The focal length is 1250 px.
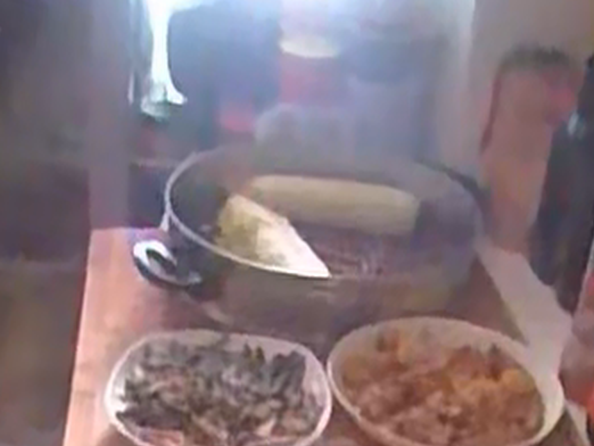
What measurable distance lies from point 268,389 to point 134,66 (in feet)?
1.684

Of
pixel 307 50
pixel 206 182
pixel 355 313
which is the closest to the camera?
pixel 355 313

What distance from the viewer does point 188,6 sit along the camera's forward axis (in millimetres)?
1341

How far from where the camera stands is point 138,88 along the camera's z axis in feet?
4.473

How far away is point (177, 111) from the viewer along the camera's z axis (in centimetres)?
137.8

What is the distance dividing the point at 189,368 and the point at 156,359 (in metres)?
0.039

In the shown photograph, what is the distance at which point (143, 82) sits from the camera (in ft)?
4.456

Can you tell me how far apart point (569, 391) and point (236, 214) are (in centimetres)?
33.8

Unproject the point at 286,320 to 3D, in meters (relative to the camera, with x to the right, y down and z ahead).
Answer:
(-0.009, 0.085, 1.106)

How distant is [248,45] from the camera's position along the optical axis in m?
1.278

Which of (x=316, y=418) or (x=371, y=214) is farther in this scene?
(x=371, y=214)

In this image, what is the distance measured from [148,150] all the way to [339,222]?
24.9 cm

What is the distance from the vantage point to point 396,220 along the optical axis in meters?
1.327

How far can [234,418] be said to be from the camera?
0.971m

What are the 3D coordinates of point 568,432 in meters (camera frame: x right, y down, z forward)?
(0.213, 0.165, 0.990)

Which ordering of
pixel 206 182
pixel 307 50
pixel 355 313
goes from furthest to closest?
pixel 206 182 → pixel 307 50 → pixel 355 313

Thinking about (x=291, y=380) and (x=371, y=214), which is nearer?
(x=291, y=380)

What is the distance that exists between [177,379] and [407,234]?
1.436ft

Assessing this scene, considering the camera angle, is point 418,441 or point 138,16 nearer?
point 418,441

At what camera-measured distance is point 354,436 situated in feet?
3.149

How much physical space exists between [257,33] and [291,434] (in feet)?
1.524

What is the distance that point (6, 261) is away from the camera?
5.491 feet

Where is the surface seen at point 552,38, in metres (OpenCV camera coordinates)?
(0.207, -0.150, 1.008)
